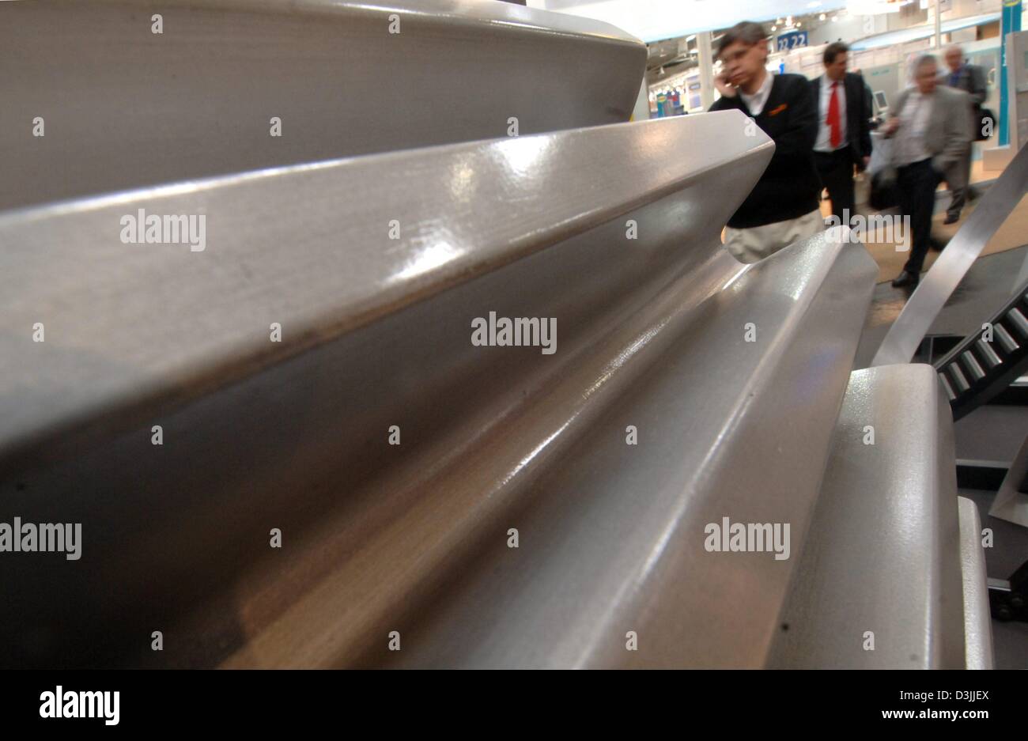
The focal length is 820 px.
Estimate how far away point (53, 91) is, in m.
1.203
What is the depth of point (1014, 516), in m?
3.591
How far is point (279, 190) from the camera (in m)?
1.098
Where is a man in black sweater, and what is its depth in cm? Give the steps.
Position in the image: (792, 146)
Opposite edges: (753, 23), (782, 247)
Span in the image = sqrt((782 - 753)**2 + (247 - 23)**2) = 226 px
True span ~ 97.9 cm
Depth = focal length * true span / span in the image = 820 * 97.9 / 226 = 355.2 cm
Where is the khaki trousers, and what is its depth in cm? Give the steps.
Position in the image: (771, 236)
Opposite edges: (728, 249), (823, 221)
Span in the image = sqrt((823 - 728)**2 + (249 - 221)**2) = 99 px
True span ~ 44.2 cm
Depth = focal length * true span / span in the image = 820 * 44.2 / 99 = 366.1 cm
